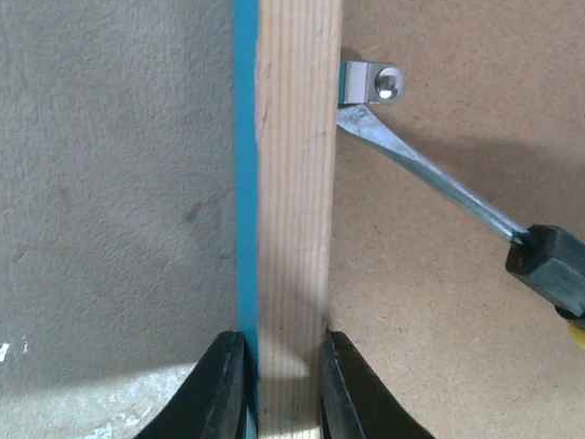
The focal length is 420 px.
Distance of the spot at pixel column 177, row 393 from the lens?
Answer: about 6.6 centimeters
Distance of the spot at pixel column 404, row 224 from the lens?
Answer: about 9.8 centimeters
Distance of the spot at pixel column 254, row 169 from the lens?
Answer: about 7.2 centimeters
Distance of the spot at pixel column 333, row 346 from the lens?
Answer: about 8.3 centimeters
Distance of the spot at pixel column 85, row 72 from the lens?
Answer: about 7.5 centimeters
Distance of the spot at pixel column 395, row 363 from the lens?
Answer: about 10.9 centimeters
